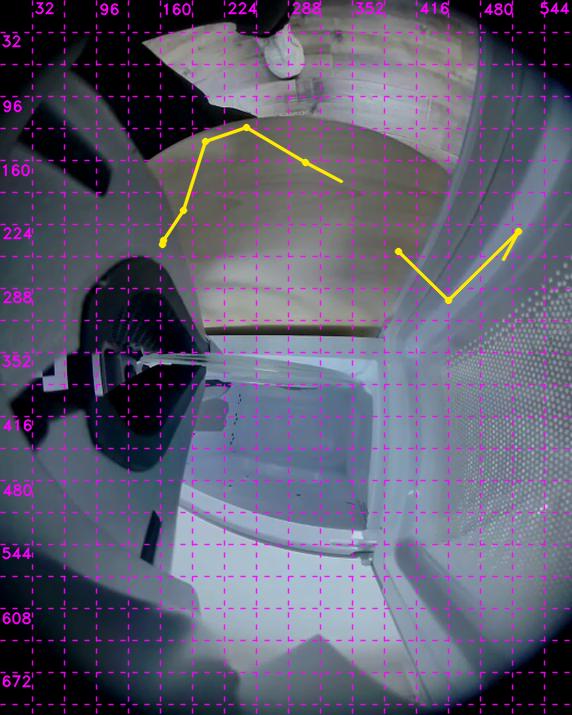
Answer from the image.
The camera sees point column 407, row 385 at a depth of 12.1 cm.
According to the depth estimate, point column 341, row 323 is 19.9 cm from the camera.
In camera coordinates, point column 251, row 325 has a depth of 23.5 cm.
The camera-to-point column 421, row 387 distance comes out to 10.7 cm.
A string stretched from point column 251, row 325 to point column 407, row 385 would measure 20.0 cm.
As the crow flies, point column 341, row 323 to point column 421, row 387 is 11.7 cm.
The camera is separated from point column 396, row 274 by 11.8 cm.
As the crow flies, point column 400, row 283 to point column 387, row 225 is 5.6 cm.
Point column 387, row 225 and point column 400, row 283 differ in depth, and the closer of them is point column 387, row 225.
